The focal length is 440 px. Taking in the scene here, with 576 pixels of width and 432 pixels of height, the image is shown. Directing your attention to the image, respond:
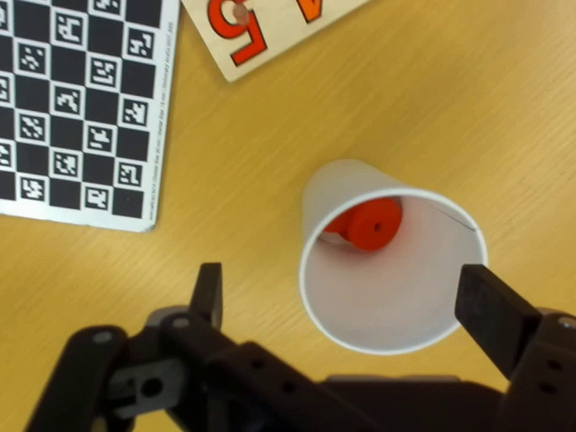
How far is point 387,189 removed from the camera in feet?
0.63

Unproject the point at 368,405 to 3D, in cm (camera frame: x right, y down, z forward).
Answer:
(1.6, 3.8, 8.9)

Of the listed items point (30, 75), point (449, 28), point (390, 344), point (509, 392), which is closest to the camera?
point (509, 392)

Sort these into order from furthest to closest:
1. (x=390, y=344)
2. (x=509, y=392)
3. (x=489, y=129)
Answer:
(x=489, y=129) → (x=390, y=344) → (x=509, y=392)

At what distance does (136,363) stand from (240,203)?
0.20 m

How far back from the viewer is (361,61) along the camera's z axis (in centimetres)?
27.6

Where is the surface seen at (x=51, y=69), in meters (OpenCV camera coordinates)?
(-0.139, -0.086, 0.250)

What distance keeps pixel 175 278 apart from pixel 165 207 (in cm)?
5.6

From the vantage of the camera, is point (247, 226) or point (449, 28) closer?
point (449, 28)

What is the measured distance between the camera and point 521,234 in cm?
33.4

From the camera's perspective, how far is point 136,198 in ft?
0.94

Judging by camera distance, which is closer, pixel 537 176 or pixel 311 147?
pixel 311 147

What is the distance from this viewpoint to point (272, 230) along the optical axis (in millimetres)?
314

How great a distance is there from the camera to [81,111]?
26.1 centimetres

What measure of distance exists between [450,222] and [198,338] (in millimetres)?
173

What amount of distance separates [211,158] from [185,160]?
0.02 m

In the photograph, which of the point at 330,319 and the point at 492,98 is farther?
the point at 492,98

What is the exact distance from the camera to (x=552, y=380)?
0.09 metres

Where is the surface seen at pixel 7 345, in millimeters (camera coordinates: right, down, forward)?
(-219, 101, 329)

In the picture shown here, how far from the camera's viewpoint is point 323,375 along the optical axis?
1.209ft

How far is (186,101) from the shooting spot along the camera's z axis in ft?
0.90
